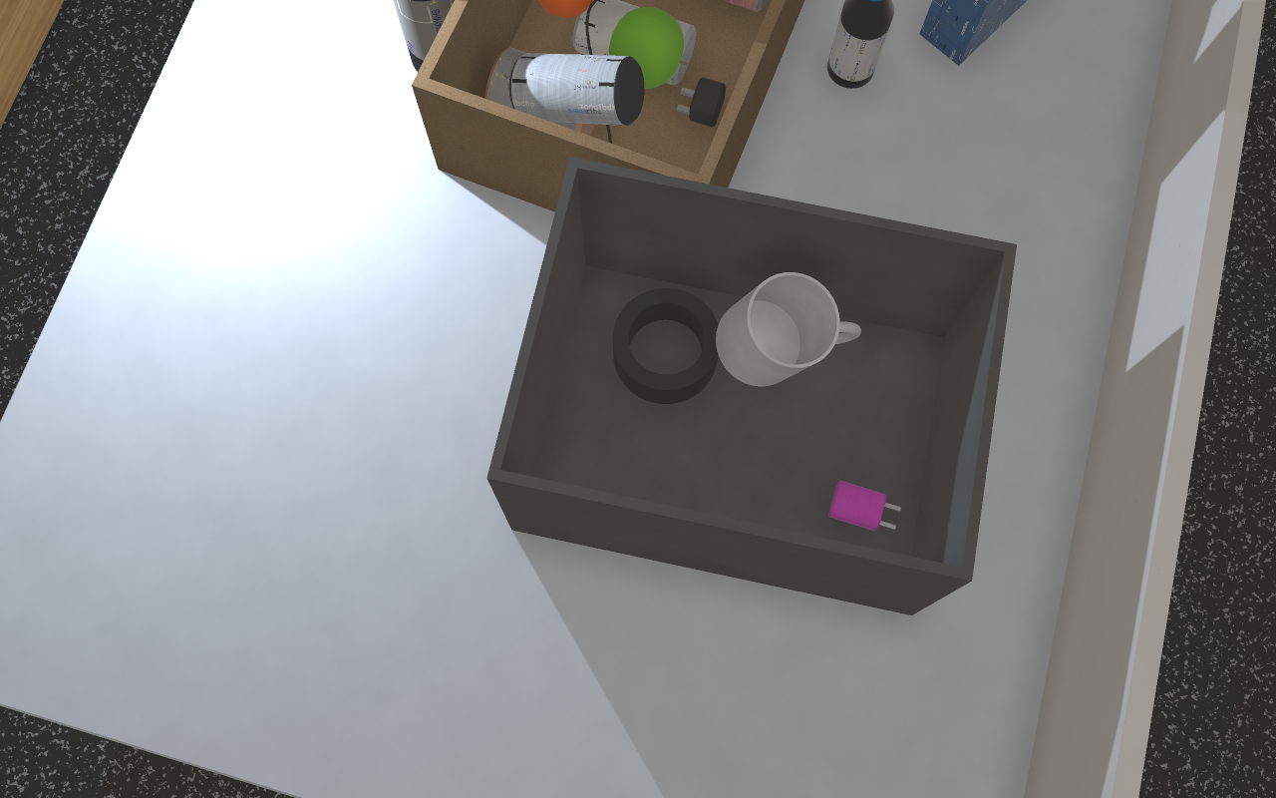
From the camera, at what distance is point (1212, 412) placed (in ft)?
7.151

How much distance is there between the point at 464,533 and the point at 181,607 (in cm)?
28.0

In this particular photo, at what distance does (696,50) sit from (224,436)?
0.659 metres

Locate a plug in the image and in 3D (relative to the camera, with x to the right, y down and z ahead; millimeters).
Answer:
[859, 506], at (216, 104, 1193)

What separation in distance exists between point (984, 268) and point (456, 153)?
54.6 centimetres

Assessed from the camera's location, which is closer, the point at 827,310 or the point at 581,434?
the point at 827,310

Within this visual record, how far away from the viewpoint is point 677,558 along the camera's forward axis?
1.165m

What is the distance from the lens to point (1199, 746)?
2.010 m

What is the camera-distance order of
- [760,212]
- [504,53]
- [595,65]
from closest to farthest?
[760,212] < [595,65] < [504,53]

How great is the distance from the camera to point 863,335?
4.175ft

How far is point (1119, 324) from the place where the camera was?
125.2cm

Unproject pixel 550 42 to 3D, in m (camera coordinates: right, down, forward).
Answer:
(-0.098, -0.400, 1.374)

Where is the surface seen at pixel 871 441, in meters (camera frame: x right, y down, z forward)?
(0.236, 0.043, 1.239)

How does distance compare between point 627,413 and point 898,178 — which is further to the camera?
point 898,178

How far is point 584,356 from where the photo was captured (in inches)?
49.77

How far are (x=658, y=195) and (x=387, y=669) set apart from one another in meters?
0.517

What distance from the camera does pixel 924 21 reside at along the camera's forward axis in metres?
1.358

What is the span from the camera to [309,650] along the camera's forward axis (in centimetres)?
117.7
